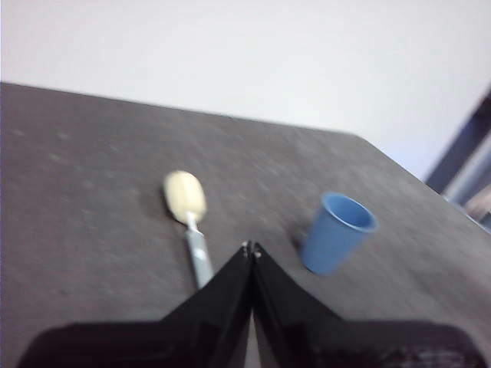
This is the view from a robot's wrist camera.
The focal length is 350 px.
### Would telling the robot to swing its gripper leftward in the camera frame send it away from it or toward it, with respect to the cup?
away from it

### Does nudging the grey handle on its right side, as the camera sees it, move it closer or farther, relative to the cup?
farther

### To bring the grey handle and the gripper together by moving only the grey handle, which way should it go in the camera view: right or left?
right

